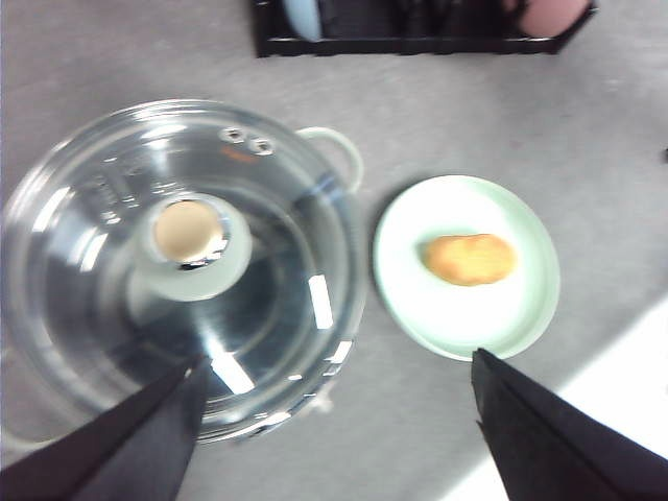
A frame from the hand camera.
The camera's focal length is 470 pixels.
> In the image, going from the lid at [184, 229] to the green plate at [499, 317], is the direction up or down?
down
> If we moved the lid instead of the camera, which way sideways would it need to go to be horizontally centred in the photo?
right
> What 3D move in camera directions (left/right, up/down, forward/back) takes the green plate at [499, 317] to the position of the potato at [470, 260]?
4.3 cm to the left; 6.3 cm up; 4.4 cm back
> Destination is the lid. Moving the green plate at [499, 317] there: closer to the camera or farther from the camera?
closer
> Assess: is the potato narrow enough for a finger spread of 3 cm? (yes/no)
no
